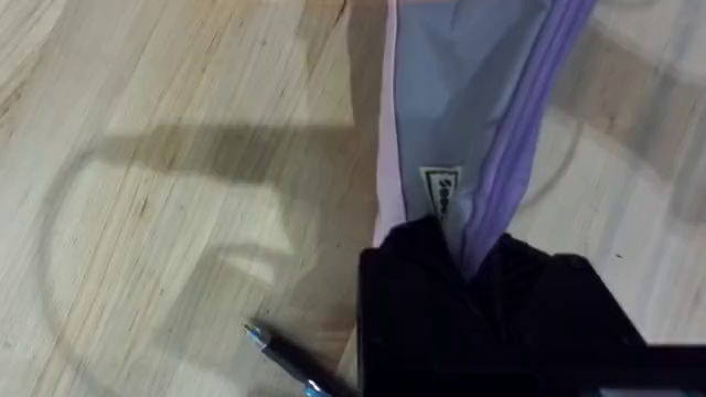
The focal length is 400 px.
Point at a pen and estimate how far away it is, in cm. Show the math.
Pixel: (280, 358)
Opposite edges: (290, 375), (308, 352)
Size in pixels = √((308 − 290)² + (375 − 352)²) = 29 px
True size ≈ 1.8 cm
Distance = focal length × true size / size in pixels = 400 × 1.8 / 29 = 24.8 cm
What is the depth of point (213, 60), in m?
0.239
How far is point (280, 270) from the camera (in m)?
0.250
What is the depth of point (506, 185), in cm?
13.9
